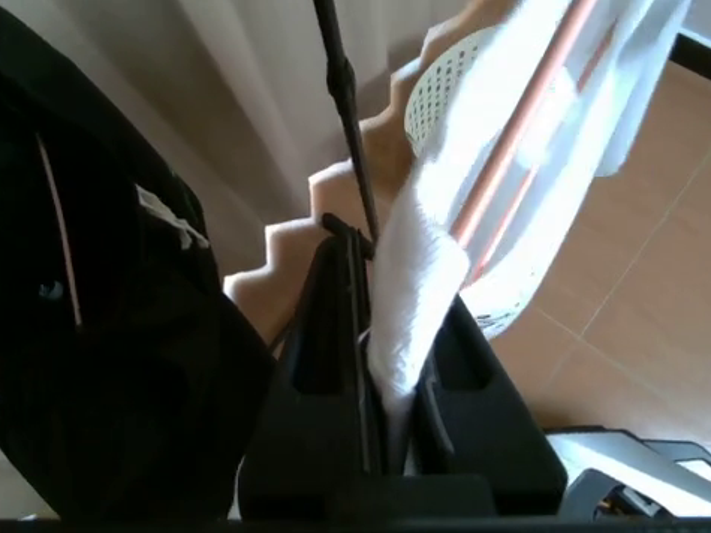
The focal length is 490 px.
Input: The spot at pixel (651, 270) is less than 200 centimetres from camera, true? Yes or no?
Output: yes
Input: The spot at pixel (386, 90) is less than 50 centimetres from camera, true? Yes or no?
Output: no
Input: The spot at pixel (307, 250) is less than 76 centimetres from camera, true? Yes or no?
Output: no
